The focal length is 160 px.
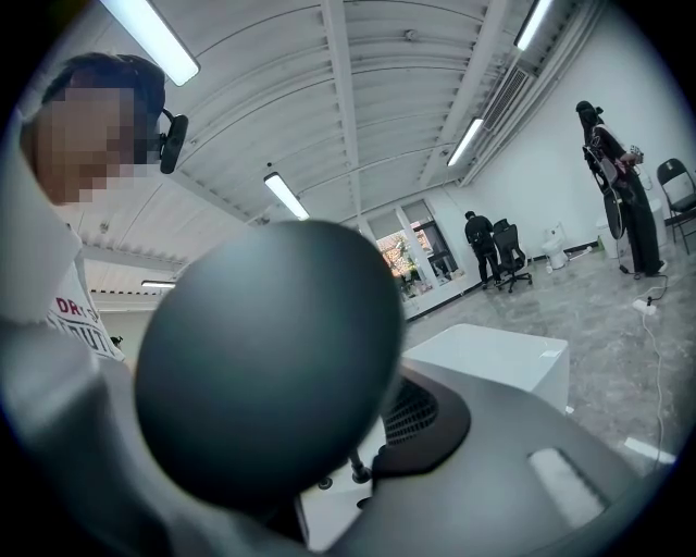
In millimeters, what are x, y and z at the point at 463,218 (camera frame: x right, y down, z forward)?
(2717, -1396, 3479)

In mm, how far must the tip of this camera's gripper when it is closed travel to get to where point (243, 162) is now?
2237

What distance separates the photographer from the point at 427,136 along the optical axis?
80.72 inches

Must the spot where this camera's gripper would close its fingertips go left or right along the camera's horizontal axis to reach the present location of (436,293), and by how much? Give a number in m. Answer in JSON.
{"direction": "right", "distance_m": 1.847}

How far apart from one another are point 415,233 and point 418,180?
4.152 feet

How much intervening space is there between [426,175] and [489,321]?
3.08 meters

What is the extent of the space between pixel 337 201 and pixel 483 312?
10.522 ft

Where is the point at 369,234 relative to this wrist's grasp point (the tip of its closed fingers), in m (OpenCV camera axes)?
(0.359, -0.971, 3.554)

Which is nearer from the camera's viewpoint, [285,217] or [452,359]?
[452,359]

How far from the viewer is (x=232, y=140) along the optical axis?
1115 millimetres

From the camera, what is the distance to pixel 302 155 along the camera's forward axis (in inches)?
67.69

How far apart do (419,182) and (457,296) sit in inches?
109.72

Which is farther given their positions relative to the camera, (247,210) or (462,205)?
(462,205)

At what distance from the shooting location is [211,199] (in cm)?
151.7

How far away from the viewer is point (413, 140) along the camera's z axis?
2094 mm

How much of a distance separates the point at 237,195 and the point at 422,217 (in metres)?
3.84

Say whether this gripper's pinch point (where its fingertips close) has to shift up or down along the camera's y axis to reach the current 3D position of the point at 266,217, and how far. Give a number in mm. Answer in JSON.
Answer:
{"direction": "up", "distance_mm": 919}

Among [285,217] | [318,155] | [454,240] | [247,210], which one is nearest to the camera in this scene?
[318,155]

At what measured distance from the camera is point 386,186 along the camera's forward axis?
320.0 cm

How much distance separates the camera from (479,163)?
101.33 inches

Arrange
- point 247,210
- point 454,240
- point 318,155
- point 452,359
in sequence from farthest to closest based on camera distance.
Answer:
point 454,240
point 247,210
point 318,155
point 452,359

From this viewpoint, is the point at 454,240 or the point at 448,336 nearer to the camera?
the point at 448,336

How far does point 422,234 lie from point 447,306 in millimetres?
1783

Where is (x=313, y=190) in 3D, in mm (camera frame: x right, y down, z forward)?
(-659, -1378, 2479)

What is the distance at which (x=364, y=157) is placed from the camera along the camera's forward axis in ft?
7.14

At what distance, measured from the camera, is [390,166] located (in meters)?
2.60

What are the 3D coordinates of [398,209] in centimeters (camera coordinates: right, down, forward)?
(107.3, -156.3, 369.6)
